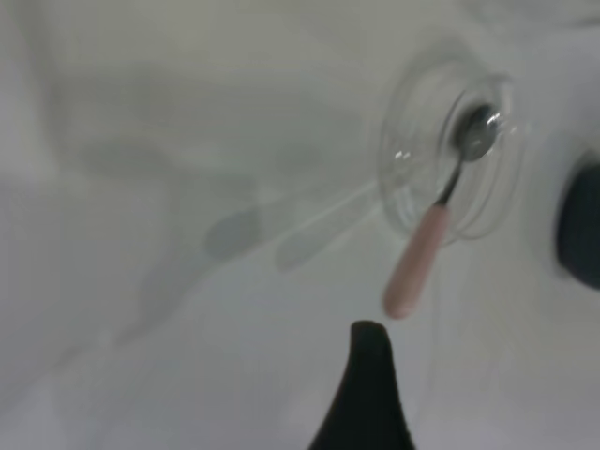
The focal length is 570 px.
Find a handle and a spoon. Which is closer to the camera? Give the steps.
Handle: at (403, 291), depth ≈ 18.6 cm
Spoon: at (475, 133), depth ≈ 29.0 cm
Compare the depths: 18.6 < 29.0
Answer: handle
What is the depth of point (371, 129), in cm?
24.0
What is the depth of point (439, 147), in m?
0.274
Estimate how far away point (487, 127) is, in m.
0.294
